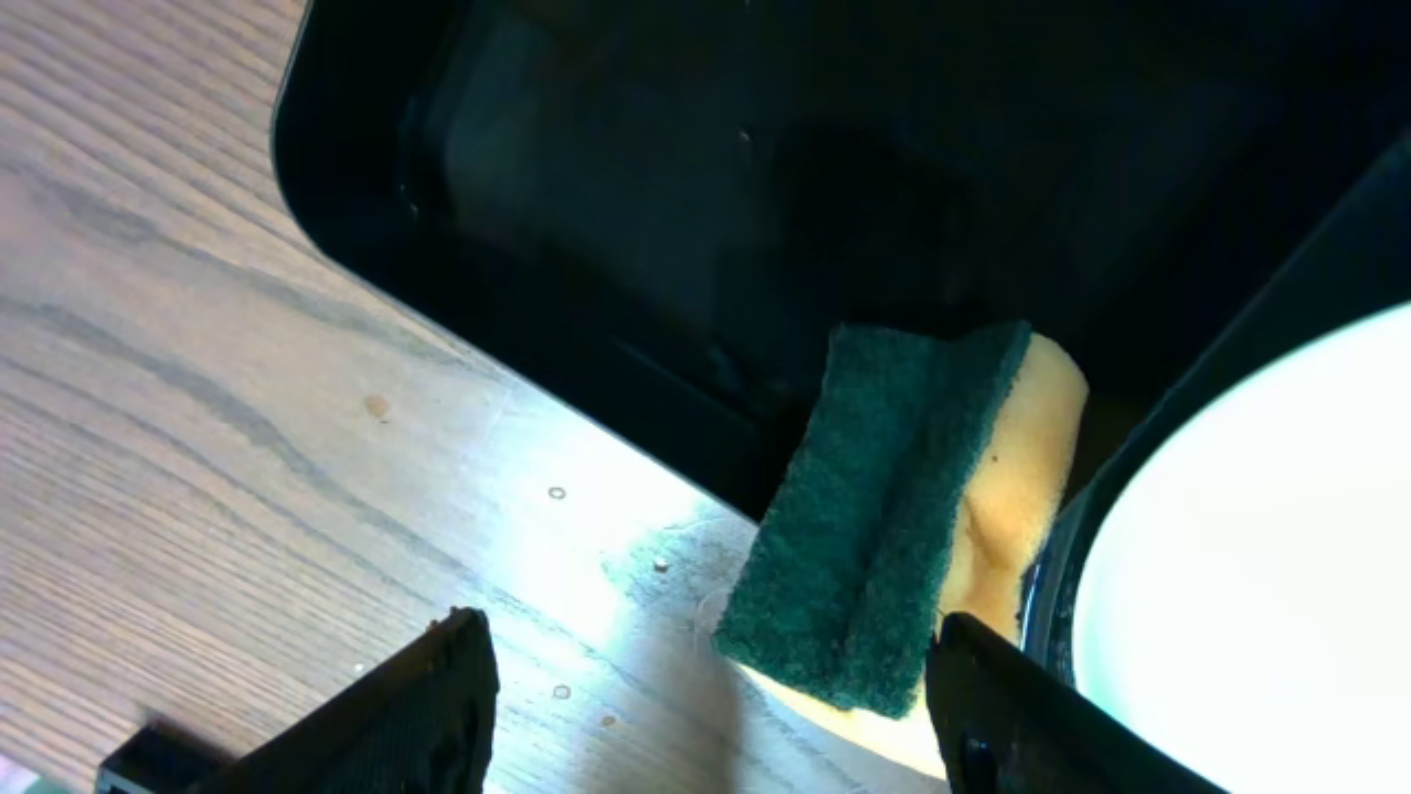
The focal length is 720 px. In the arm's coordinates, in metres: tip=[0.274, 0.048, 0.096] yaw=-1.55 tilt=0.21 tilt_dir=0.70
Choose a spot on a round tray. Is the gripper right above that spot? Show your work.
Round tray: at (1279, 563)
Where the gripper would land: (759, 408)
Gap right in the picture: about 0.135 m
Gap up in the picture: about -0.031 m
Picture right, in the arm's axes = (cos(yaw), sin(yaw)) = (cos(-1.55), sin(-1.55)) = (0.021, -1.000)
Picture up, in the arm's axes = (-sin(yaw), cos(yaw)) = (1.000, 0.021)
Move = gap right * picture right + gap up * picture up = 0.135 * (0.021, -1.000) + (-0.031) * (1.000, 0.021) = (-0.028, -0.136) m
New position = tip + move = (0.274, 0.048) + (-0.028, -0.136) = (0.246, -0.088) m
Length of the move = sqrt((-0.028)^2 + (-0.136)^2) = 0.139 m
Lined up (within 0.02 m)? 0.139 >= 0.02, so no
